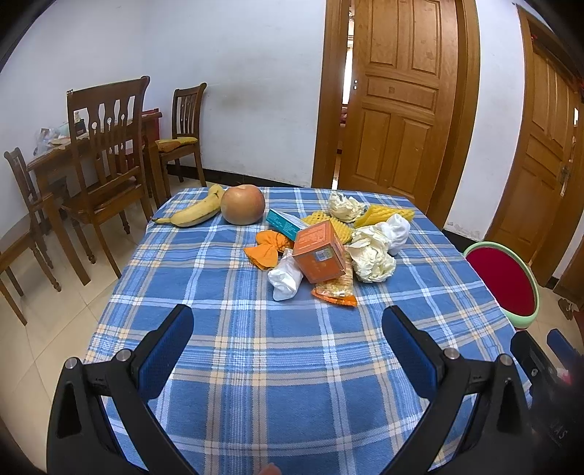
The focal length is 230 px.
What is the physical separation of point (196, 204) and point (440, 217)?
1479 millimetres

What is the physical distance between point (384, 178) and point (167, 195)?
169.3 centimetres

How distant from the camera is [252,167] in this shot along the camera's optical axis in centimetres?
171.8

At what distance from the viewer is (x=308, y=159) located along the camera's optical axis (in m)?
1.489

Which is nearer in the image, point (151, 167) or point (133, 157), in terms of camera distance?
point (133, 157)

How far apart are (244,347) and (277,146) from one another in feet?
5.093

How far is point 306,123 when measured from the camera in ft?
4.422

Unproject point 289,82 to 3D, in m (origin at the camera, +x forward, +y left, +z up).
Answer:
(1.226, -0.003, 1.058)

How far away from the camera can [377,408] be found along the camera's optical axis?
5.73 inches

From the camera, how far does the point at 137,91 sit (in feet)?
2.062

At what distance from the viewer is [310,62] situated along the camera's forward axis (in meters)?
1.089

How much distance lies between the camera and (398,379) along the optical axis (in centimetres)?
16.7

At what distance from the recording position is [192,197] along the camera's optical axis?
1.452ft

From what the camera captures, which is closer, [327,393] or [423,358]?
[423,358]

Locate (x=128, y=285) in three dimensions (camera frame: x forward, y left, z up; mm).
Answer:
(236, 212, -57)

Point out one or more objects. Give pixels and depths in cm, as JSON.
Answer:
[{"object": "orange box", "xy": [320, 253], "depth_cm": 22.5}, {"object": "banana", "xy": [195, 212], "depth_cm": 34.5}, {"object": "snack wrapper", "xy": [335, 291], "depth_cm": 24.3}, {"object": "white wad", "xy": [396, 228], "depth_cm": 29.0}, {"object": "teal box", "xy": [283, 224], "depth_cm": 31.2}, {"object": "round fruit", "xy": [243, 205], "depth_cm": 33.2}]

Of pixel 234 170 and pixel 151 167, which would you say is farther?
pixel 234 170
